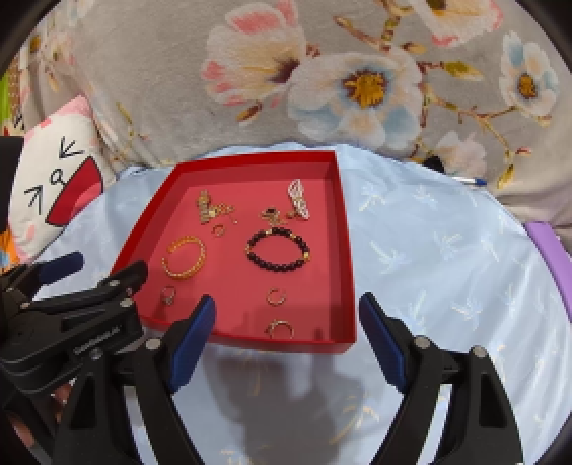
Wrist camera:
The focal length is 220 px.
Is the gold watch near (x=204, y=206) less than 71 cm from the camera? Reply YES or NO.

YES

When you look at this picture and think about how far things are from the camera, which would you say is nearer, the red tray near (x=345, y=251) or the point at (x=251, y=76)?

The red tray near (x=345, y=251)

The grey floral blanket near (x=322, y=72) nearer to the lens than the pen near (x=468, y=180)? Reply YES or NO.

YES

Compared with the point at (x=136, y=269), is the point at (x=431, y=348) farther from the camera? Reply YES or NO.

NO

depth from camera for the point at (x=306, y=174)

About 30.9 cm

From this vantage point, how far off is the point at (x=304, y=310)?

About 19.7 cm

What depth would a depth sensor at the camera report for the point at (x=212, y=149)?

About 41.2 cm

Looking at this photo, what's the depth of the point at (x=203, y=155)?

About 42.1 cm

